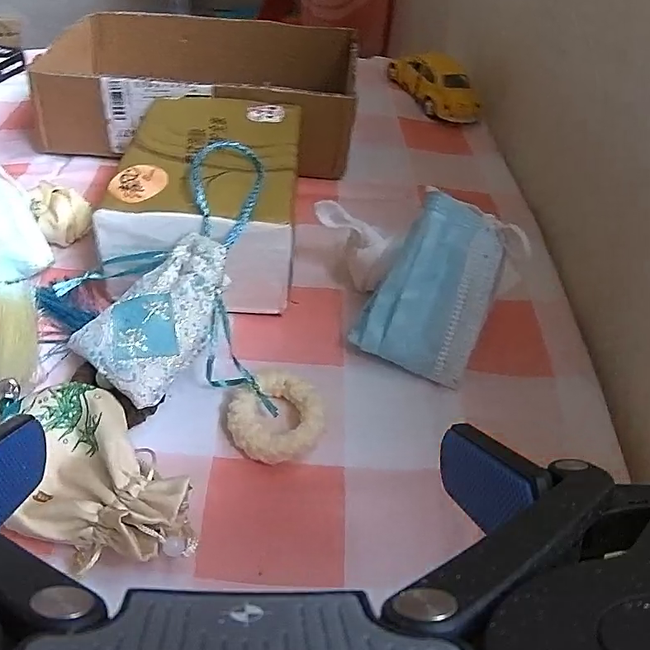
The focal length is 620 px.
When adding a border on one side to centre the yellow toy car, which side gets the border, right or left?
right
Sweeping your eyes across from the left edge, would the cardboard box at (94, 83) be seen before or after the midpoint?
before
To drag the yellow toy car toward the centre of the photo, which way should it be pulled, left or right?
left
